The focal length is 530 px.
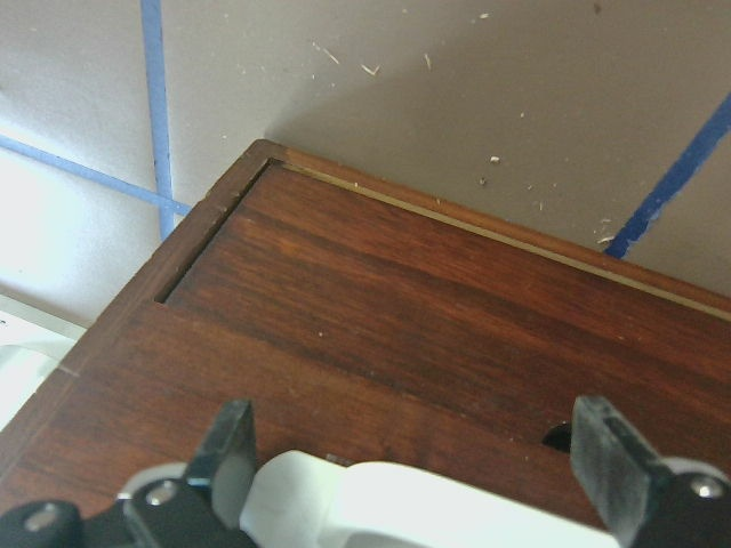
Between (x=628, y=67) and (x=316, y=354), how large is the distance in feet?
0.51

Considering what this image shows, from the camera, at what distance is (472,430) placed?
0.567 feet

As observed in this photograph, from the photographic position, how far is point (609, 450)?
0.12 meters

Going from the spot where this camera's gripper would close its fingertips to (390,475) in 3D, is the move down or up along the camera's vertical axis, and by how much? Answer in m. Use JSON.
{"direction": "down", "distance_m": 0.029}

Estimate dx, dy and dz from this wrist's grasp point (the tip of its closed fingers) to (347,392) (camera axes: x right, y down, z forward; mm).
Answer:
(-20, 1, 17)

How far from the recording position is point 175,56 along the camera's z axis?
25.2 centimetres

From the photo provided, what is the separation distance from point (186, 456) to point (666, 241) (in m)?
0.22

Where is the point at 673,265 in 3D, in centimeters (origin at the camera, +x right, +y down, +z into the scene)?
(13.9, -0.4, 24.8)

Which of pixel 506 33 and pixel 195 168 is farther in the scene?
pixel 195 168

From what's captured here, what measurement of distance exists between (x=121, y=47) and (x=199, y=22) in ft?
0.16

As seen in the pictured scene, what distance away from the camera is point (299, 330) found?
193mm

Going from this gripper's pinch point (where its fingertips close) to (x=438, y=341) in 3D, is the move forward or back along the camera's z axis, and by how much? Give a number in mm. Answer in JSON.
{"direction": "forward", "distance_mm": 43}

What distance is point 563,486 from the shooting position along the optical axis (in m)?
0.17

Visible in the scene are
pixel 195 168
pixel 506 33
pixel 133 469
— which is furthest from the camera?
pixel 195 168

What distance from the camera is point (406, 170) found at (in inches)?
10.09

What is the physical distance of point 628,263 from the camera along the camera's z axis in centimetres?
25.0

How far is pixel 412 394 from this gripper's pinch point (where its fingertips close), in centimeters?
2.5

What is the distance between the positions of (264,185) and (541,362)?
142 mm

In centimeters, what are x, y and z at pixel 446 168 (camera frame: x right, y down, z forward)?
(3.3, -4.9, 24.9)

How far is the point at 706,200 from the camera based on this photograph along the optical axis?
222 millimetres

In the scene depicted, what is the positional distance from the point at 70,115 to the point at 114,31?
71 millimetres

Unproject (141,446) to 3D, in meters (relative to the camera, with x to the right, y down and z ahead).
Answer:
(-0.067, 0.050, 0.153)

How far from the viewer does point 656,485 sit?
9.9 centimetres

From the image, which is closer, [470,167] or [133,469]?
[133,469]

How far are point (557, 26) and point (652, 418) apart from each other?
0.15m

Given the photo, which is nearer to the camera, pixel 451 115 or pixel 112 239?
pixel 451 115

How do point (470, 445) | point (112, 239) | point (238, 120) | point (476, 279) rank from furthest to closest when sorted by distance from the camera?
point (112, 239) > point (238, 120) > point (476, 279) > point (470, 445)
